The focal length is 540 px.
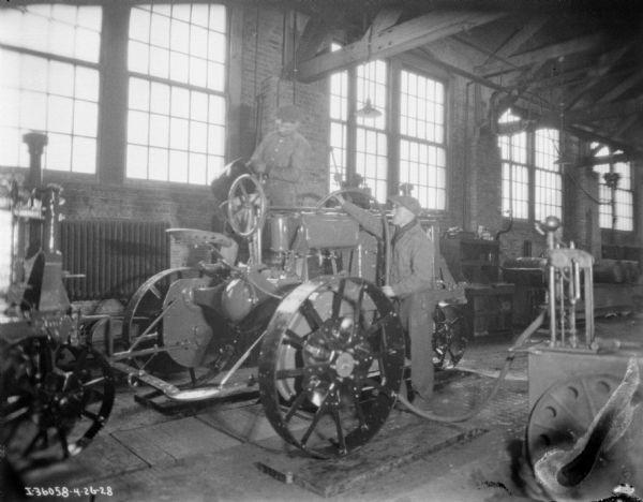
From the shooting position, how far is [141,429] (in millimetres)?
4031

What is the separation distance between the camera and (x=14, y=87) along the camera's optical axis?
22.6 feet

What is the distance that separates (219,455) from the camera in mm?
3574

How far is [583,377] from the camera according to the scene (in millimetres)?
3027

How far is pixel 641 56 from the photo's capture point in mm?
8945

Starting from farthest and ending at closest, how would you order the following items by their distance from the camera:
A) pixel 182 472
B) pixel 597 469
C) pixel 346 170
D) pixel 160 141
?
pixel 346 170
pixel 160 141
pixel 182 472
pixel 597 469

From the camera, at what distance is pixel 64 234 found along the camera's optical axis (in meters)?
6.93

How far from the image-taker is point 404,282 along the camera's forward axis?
450 cm

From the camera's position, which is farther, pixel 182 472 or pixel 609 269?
pixel 609 269

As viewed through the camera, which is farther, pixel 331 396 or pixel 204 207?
pixel 204 207

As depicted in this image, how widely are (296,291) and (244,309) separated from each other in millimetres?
996

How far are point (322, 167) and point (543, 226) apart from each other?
639 centimetres

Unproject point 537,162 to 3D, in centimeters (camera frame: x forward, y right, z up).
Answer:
(1455, 583, 239)

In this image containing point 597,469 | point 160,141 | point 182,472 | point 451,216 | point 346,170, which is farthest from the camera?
point 451,216

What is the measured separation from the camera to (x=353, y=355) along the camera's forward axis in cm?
352

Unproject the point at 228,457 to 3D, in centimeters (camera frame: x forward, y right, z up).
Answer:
(354, -61, -136)

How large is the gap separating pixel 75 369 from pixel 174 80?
5.83m

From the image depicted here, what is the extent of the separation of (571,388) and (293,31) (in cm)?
783

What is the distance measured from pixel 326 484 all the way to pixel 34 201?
2.62m

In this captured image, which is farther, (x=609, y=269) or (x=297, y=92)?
(x=609, y=269)

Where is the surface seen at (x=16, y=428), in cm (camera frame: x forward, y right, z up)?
(359, -203, -118)

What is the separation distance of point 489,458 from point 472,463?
0.57 ft

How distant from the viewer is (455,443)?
387cm
